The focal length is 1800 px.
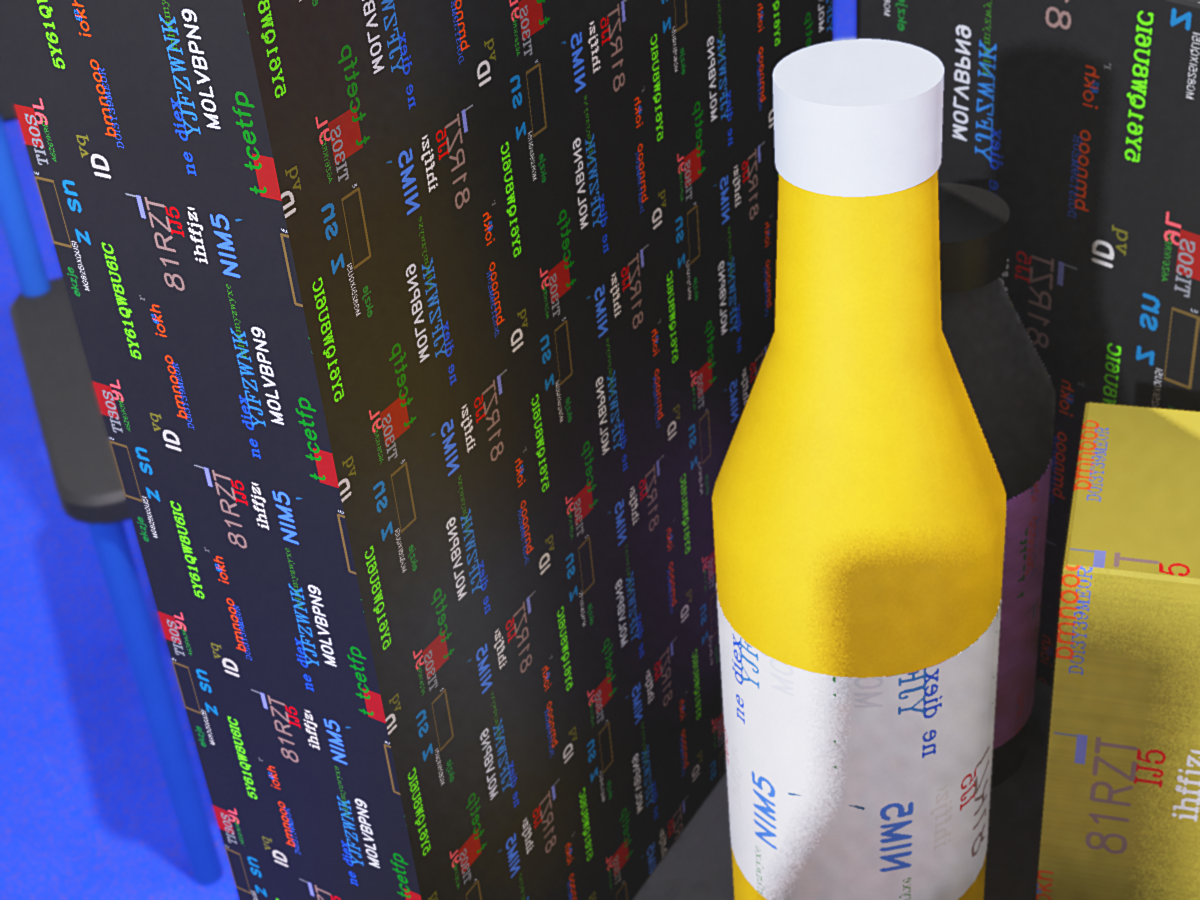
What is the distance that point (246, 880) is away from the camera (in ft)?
1.33

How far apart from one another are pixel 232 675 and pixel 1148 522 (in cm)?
18.9

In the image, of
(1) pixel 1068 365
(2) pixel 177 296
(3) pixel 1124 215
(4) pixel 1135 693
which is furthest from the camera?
(1) pixel 1068 365

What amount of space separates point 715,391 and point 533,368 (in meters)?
0.09

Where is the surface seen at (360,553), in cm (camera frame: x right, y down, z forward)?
(-4.3, 1.9, 32.2)

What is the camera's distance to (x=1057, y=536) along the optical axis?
0.49m

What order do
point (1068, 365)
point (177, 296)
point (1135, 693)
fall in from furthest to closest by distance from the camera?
point (1068, 365) → point (1135, 693) → point (177, 296)

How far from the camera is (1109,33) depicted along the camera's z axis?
0.41m

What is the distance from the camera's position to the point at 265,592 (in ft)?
1.12

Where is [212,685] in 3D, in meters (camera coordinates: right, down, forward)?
(-0.080, 0.048, 0.369)

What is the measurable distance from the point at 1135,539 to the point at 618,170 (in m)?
0.13

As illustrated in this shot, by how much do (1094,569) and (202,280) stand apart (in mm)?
182

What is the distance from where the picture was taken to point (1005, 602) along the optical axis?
451 mm

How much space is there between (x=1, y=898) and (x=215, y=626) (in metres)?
1.51

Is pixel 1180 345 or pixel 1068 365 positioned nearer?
pixel 1180 345

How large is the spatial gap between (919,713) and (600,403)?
0.09m

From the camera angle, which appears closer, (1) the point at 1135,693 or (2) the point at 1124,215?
(1) the point at 1135,693

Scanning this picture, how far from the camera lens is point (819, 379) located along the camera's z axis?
33.8cm

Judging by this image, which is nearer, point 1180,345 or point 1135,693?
point 1135,693

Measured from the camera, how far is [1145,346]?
43.7cm

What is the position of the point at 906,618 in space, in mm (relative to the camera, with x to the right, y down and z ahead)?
(60, 33, 351)

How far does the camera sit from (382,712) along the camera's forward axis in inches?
13.44

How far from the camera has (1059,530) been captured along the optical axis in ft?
1.60
